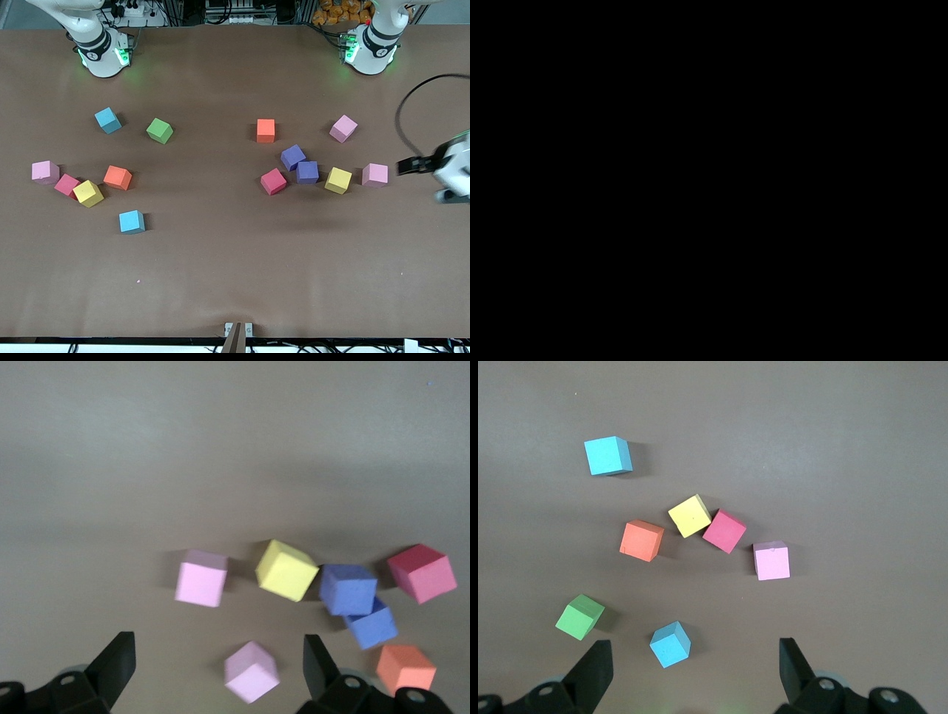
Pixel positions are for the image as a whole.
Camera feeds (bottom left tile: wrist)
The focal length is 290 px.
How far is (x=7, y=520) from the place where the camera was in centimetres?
43.6

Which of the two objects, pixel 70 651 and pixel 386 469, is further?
pixel 70 651

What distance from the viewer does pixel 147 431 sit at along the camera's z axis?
40.5cm

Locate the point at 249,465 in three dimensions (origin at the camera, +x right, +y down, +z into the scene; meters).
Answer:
(0.021, -0.106, 0.424)

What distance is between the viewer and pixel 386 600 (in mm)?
501

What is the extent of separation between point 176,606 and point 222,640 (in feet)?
0.341

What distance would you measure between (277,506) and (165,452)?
185 millimetres

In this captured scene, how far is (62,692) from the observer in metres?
0.096

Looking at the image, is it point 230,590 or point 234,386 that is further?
point 230,590

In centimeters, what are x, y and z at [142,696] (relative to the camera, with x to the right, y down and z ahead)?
(-17.7, 30.5, 54.4)

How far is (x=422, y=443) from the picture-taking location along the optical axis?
1.383 feet

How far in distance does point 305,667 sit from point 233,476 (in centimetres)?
32.4

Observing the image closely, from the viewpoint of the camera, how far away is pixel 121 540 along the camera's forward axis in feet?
1.483

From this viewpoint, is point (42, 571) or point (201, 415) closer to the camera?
point (201, 415)

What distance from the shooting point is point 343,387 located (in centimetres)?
39.5

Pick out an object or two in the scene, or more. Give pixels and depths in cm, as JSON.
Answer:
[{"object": "pink block", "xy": [200, 578], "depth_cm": 40.5}]

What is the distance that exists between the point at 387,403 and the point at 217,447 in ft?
0.820

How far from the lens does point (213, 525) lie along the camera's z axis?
450mm
